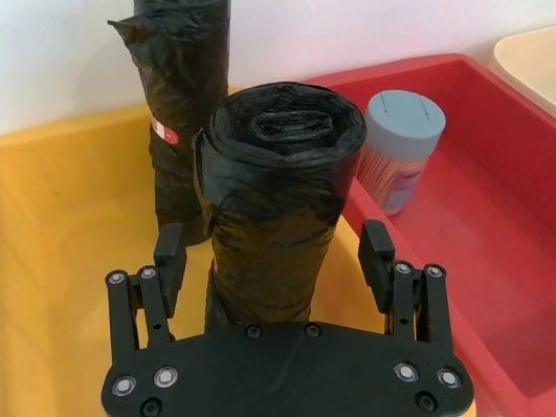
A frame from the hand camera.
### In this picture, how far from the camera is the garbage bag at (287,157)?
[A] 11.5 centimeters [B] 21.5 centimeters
A

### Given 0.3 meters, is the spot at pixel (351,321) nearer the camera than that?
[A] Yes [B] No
A

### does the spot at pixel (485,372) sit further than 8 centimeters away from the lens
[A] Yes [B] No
A

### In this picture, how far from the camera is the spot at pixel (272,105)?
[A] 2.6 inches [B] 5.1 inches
B

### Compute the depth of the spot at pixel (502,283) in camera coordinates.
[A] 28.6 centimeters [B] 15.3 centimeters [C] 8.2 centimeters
A

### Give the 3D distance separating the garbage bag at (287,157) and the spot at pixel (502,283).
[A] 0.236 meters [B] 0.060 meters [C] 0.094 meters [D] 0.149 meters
A

